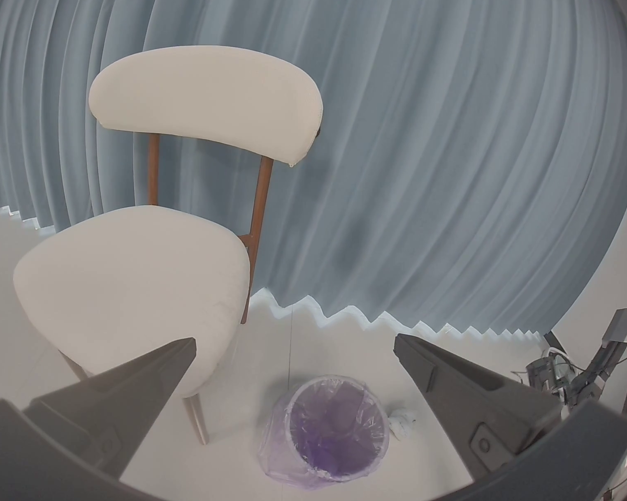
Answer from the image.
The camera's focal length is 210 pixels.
(1) Depth to the point at (345,416), please.
(a) 412 centimetres
(b) 44 centimetres
(c) 92 centimetres
(d) 195 centimetres
Solution: b
(2) Based on this photo, what's the distance between the point at (221,273) and the point at (345,416)?
(a) 44 centimetres
(b) 92 centimetres
Solution: a
(3) How far apart, point to point, are the point at (130,356) and the point at (176,83)?
(a) 10 centimetres
(b) 21 centimetres
(c) 103 centimetres
(d) 47 centimetres
Solution: d
(4) Checking: how far is the point at (442,294) from my camera right now?
(a) 210 centimetres
(b) 330 centimetres
(c) 134 centimetres
(d) 85 centimetres
Solution: d
(5) Can you tell how far the point at (130,356) is from the camera?
(a) 26 centimetres
(b) 39 centimetres
(c) 12 centimetres
(d) 18 centimetres
Solution: d
(6) What distance separates the point at (101,286) from the point at (442,294)?
(a) 108 centimetres
(b) 176 centimetres
(c) 467 centimetres
(d) 287 centimetres
Solution: a
